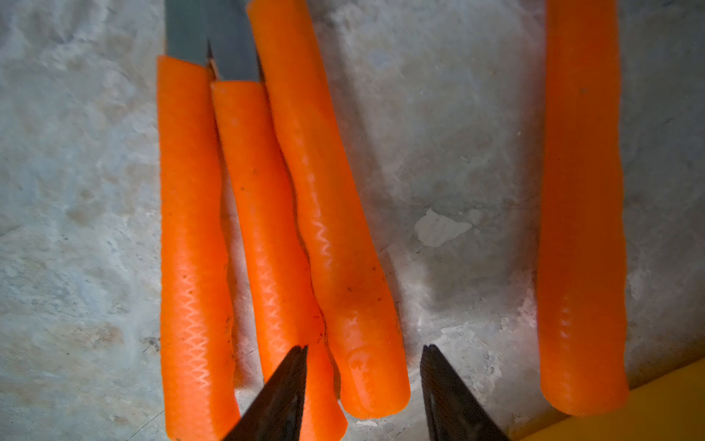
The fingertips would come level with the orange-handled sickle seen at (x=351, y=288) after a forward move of 0.6 centimeters.
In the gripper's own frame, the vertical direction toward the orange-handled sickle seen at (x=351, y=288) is up.
